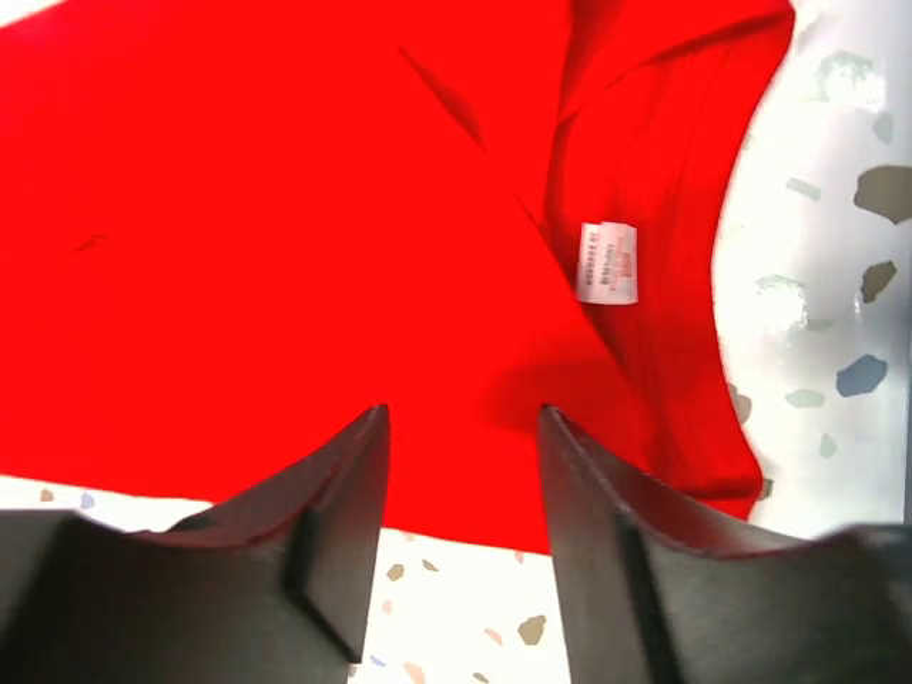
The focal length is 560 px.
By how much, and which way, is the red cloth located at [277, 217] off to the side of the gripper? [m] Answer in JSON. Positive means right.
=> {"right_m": -0.074}
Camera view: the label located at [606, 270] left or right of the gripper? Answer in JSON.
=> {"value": "right"}
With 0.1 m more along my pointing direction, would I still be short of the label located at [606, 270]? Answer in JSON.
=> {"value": false}
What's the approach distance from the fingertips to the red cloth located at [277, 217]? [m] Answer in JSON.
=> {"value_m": 0.099}
